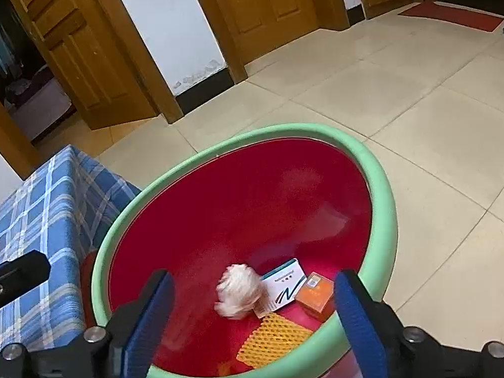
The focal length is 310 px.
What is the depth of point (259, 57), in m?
1.93
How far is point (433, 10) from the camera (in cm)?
175.1
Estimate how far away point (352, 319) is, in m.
0.10
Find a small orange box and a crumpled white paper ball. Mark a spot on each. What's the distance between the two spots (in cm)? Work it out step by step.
Small orange box: at (316, 293), depth ≈ 36.4 cm
Crumpled white paper ball: at (237, 291), depth ≈ 36.1 cm
Difference across the image ≈ 9.9 cm
Depth difference = 36.4 - 36.1 = 0.3 cm
Straight-line distance = √(difference across the image² + depth difference²) = √(9.9² + 0.3²) = 9.9 cm
